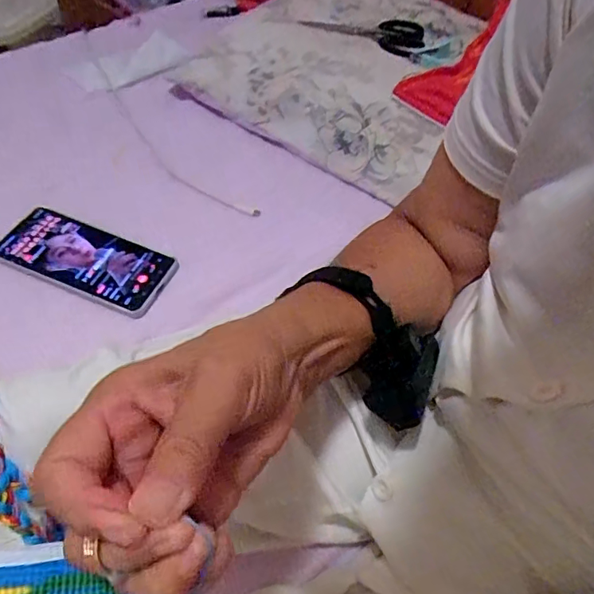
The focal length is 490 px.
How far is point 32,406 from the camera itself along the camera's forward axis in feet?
0.996

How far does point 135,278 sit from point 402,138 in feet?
1.198

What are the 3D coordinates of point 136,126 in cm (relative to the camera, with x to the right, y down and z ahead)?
(-19.7, -20.9, 60.4)

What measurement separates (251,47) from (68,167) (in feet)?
0.971

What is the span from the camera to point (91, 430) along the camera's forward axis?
0.173 m

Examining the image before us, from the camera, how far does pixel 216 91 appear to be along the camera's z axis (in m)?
0.656

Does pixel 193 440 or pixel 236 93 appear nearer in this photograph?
pixel 193 440

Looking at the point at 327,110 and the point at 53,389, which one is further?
the point at 327,110

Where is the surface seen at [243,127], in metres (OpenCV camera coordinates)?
(-0.070, -0.222, 0.643)

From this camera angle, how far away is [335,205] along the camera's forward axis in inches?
22.89

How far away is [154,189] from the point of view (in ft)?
1.859

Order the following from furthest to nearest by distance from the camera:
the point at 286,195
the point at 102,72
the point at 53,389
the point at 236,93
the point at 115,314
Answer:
the point at 102,72, the point at 236,93, the point at 286,195, the point at 115,314, the point at 53,389

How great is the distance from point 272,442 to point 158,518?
7.1 centimetres

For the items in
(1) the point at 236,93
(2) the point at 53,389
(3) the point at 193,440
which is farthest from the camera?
(1) the point at 236,93

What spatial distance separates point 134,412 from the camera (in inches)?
7.30

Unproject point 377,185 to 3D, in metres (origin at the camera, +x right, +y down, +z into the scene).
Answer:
(0.098, -0.137, 0.601)

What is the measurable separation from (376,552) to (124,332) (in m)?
0.273

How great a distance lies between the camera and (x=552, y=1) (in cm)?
23.0

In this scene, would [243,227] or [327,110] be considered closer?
[243,227]

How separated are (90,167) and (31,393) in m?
0.351

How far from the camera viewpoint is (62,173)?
1.834 feet

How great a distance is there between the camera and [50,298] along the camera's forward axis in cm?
45.0

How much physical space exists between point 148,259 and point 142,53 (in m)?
0.437
